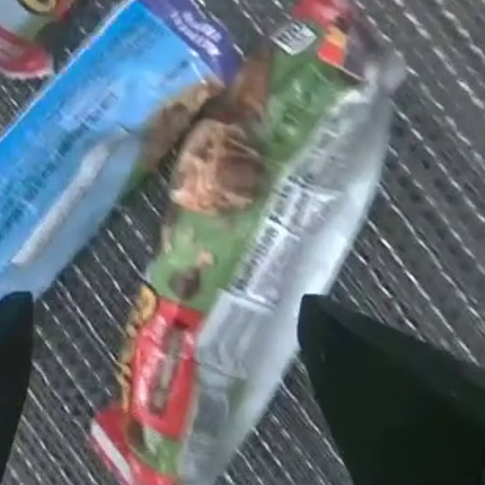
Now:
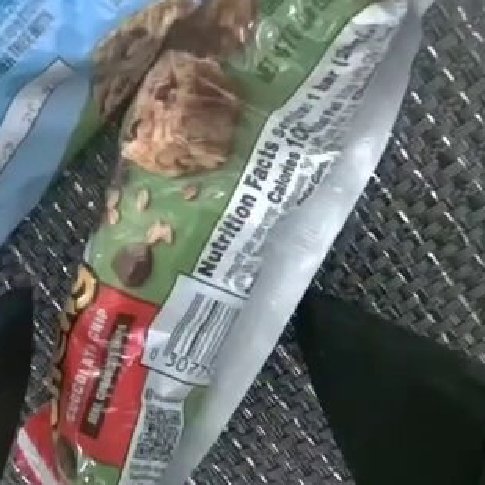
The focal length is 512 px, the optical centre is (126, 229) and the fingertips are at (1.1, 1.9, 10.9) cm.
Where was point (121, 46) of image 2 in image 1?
[166, 116]
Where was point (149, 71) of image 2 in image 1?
[189, 135]
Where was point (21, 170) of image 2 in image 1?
[88, 206]
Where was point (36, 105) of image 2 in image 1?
[102, 159]
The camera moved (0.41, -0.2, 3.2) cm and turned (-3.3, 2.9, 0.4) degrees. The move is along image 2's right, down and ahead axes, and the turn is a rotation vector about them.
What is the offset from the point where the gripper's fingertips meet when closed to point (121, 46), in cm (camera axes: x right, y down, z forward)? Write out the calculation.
In image 1: (166, 116)
Lens distortion: small
Without the rotation = (166, 116) rotated by (3.3, -2.9, -0.4) degrees = (139, 85)
Disparity in y = 85 − 46 = 39 px
Pixels from centre = 85 − 229 = -144 px
Depth = (focal length × move down − pixels from centre × move ahead) ÷ disparity = (512 × (-0.2) − (-144) × 3.2) ÷ 39 = (-102.4 − (-460.8)) ÷ 39 = 358.4 ÷ 39 = 9.2 cm
Right of the camera = (x − centre x) × depth ÷ focal length = (121 − 126) × 9.2 ÷ 512 = -0.1 cm
Down from the camera = (y − centre y) × depth ÷ focal length = (46 − 229) × 9.2 ÷ 512 = -3.3 cm
Offset = (right, down, depth) − fingertips = (-0.1, -3.3, 9.2) − (1.1, 1.9, 10.9) = (-1.2, -5.2, -1.7) cm
Between the fingers? no
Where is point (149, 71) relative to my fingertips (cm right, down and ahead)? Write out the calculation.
In image 1: (189, 135)
Lens distortion: small
Without the rotation = (189, 135) rotated by (3.3, -2.9, -0.4) degrees = (163, 104)
Disparity in y = 104 − 71 = 33 px
Pixels from centre = 104 − 229 = -125 px
Depth = (focal length × move down − pixels from centre × move ahead) ÷ disparity = (512 × (-0.2) − (-125) × 3.2) ÷ 33 = (-102.4 − (-400)) ÷ 33 = 297.6 ÷ 33 = 9.0 cm
Right of the camera = (x − centre x) × depth ÷ focal length = (149 − 126) × 9.0 ÷ 512 = 0.4 cm
Down from the camera = (y − centre y) × depth ÷ focal length = (71 − 229) × 9.0 ÷ 512 = -2.8 cm
Offset = (right, down, depth) − fingertips = (0.4, -2.8, 9.0) − (1.1, 1.9, 10.9) = (-0.7, -4.7, -1.9) cm
Between the fingers? no
